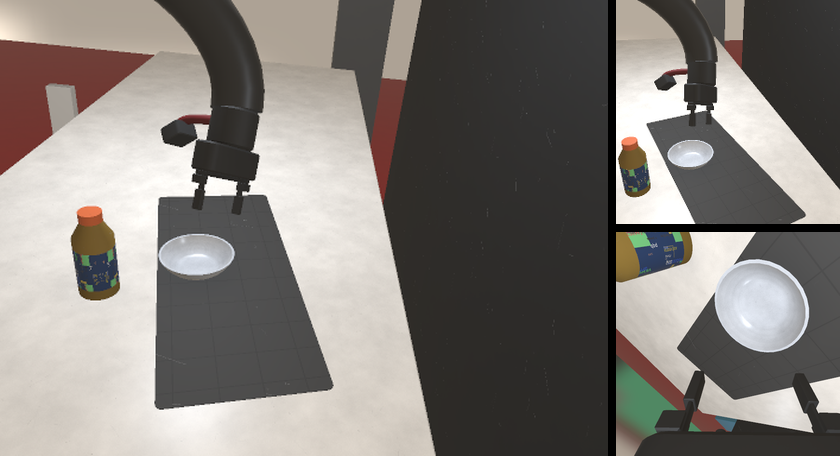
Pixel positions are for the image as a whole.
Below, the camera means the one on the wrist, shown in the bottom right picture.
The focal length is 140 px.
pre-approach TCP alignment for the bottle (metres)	left 0.10 and up 0.09
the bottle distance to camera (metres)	0.13
